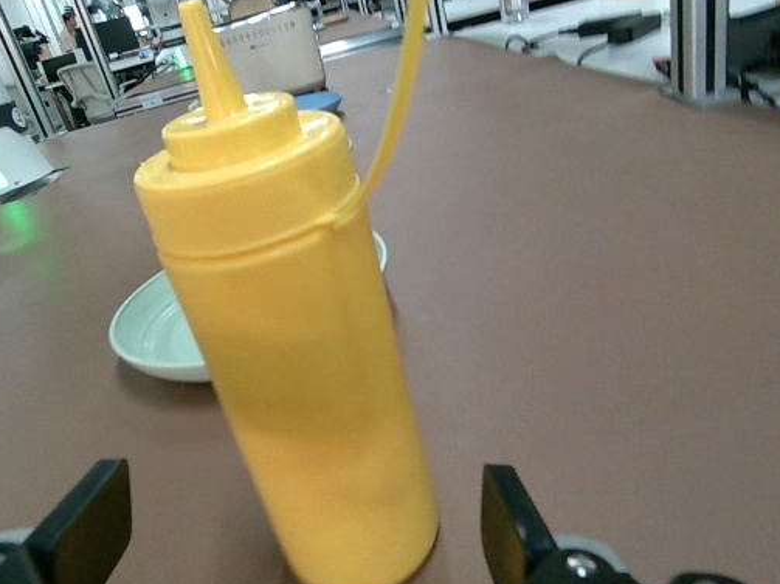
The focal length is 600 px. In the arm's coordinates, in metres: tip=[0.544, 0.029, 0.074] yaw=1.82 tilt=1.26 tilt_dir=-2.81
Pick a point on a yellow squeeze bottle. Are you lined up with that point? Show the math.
Yellow squeeze bottle: pixel (293, 347)
Where the gripper would land, going straight down: below the image
Gap right in the image ≈ 0.002 m
Gap up in the image ≈ 0.017 m
Image right, in the arm's axes = (cos(yaw), sin(yaw)) = (cos(1.82), sin(1.82)) = (-0.247, 0.969)
Image up, in the arm's axes = (-sin(yaw), cos(yaw)) = (-0.969, -0.247)
Move = gap right × image right + gap up × image up = 0.002 × (-0.247, 0.969) + 0.017 × (-0.969, -0.247) = (-0.017, -0.002) m
Goal = tip + move = (0.544, 0.029) + (-0.017, -0.002) = (0.527, 0.027) m
Length of the move = √((-0.017)² + (-0.002)²) = 0.017 m
Lined up (within 0.02 m)? 0.017 < 0.02, so yes
